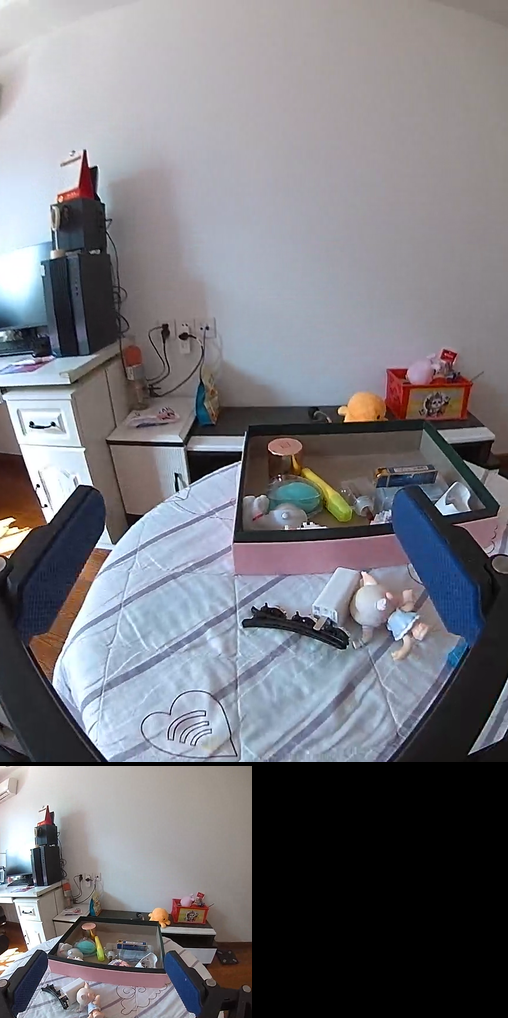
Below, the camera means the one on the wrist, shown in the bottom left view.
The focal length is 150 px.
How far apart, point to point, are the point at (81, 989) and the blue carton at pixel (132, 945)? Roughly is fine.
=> ~18cm.
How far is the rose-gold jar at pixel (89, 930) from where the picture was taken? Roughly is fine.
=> ~45cm.
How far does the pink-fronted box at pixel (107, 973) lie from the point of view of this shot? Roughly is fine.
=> ~29cm.
